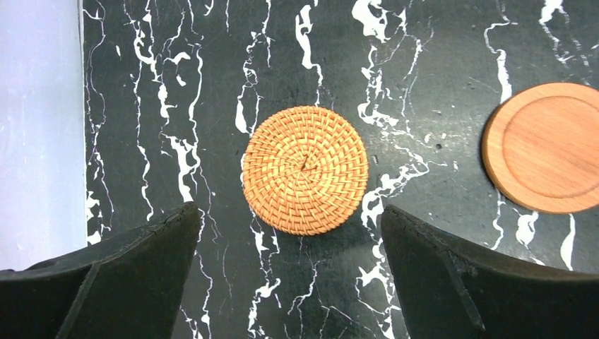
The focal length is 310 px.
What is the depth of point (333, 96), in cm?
23.8
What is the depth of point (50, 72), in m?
0.283
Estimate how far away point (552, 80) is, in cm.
21.2
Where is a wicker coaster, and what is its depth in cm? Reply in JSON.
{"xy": [306, 160], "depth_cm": 23.3}
